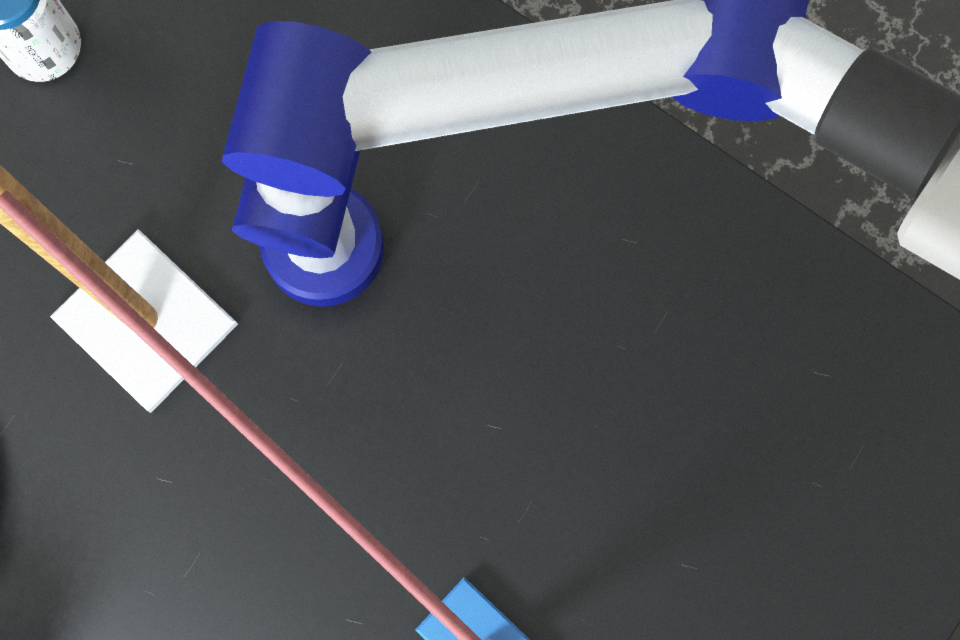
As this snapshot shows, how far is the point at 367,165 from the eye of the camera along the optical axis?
1267mm

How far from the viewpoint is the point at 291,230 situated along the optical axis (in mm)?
1037

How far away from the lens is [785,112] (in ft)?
3.027

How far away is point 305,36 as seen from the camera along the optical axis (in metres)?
0.871

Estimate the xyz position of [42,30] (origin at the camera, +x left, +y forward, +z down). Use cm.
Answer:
(33.4, 119.9, -22.1)

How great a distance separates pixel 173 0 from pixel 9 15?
0.168m

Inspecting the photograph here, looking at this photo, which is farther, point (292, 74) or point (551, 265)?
point (551, 265)

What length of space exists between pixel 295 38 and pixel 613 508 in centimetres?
50.0

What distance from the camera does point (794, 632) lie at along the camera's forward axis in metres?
1.194

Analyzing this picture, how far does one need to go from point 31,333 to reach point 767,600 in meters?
0.610

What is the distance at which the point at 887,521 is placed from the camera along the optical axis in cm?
120.9

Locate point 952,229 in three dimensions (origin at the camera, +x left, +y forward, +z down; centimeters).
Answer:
(-26.2, 87.1, -5.0)

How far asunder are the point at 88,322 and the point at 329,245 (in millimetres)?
273

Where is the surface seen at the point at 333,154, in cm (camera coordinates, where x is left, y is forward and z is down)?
(8.1, 87.3, -9.2)

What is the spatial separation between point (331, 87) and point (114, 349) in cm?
43.5

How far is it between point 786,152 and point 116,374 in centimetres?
102.7

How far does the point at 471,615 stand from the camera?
1184mm

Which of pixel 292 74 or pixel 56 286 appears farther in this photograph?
pixel 56 286

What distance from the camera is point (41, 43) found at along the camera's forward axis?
1213 mm

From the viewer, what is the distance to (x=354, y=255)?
1.217 meters
